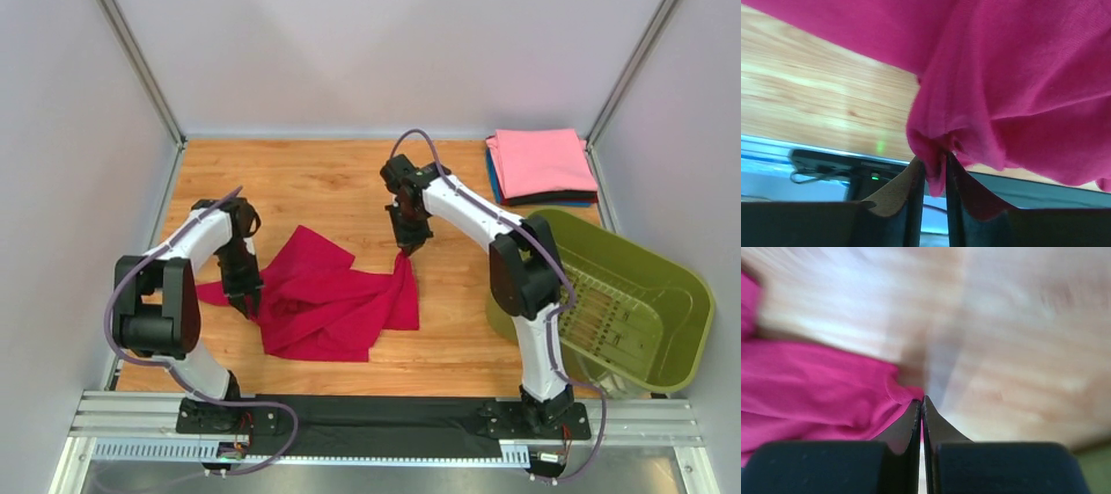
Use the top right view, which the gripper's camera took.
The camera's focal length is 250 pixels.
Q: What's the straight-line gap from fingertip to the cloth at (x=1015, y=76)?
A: 65 millimeters
